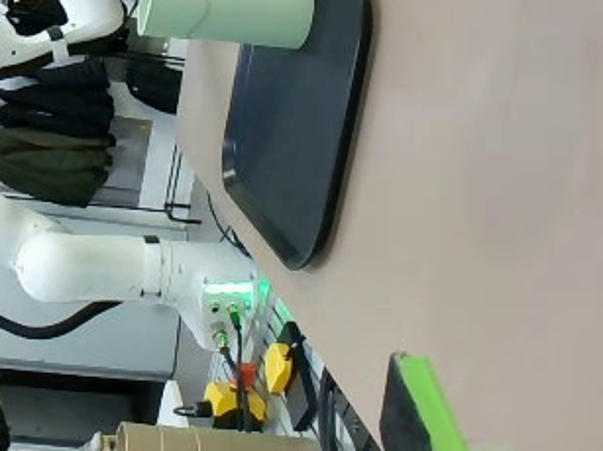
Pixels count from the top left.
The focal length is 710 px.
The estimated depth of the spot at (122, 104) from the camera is 4.434 m.
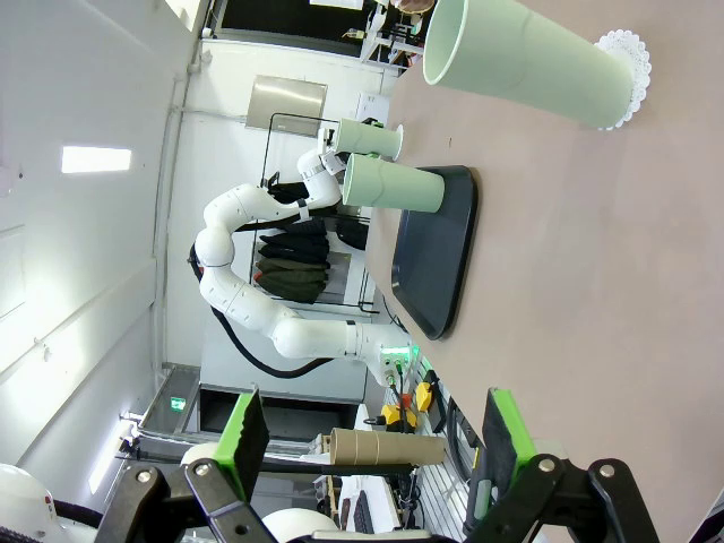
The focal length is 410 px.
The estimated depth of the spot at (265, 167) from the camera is 4.166 m.
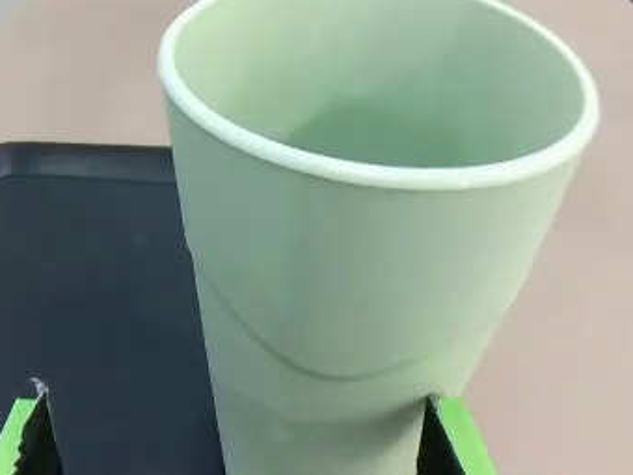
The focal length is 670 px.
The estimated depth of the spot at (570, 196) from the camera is 0.369 m.
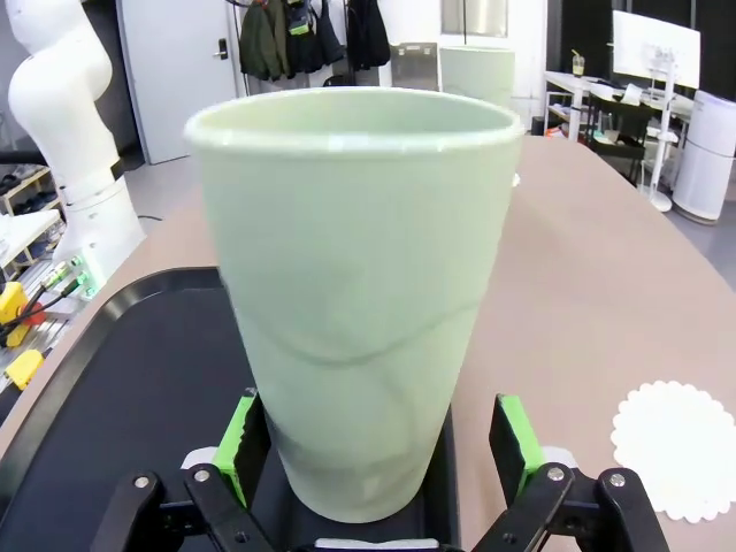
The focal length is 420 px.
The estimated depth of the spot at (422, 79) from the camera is 3.450 m.
